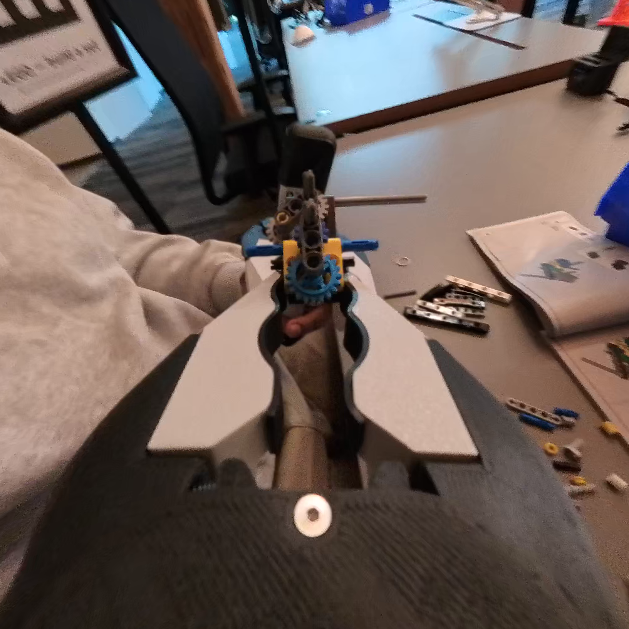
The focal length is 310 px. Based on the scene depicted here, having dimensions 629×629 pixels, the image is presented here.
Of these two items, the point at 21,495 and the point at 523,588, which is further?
the point at 21,495

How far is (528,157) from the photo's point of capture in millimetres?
501

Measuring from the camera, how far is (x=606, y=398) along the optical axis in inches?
10.18

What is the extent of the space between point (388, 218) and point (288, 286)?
40.6 centimetres

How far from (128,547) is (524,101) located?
0.888 m

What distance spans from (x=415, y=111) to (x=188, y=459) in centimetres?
85.0

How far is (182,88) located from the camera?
939 millimetres

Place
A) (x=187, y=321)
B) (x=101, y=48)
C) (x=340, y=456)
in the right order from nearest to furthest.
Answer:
(x=340, y=456), (x=187, y=321), (x=101, y=48)

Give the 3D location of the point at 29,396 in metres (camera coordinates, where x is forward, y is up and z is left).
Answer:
(0.181, -0.047, 0.165)

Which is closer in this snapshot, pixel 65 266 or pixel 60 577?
pixel 60 577

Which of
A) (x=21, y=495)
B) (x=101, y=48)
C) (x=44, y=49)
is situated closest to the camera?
(x=21, y=495)

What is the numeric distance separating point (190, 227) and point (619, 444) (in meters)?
2.127

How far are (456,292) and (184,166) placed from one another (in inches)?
116.17

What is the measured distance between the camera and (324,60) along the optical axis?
3.666 ft

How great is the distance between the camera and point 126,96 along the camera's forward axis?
3860 mm

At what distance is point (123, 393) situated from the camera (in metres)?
0.226

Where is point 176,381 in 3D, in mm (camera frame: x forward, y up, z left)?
(79, -17, 35)

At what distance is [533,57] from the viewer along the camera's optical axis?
2.295 ft

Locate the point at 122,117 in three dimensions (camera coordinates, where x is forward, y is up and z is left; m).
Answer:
(3.763, 2.469, 2.409)

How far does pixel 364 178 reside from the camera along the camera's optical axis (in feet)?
1.873

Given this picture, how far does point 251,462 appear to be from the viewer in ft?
0.247

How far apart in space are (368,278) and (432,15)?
5.339 ft

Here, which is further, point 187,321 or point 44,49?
point 44,49
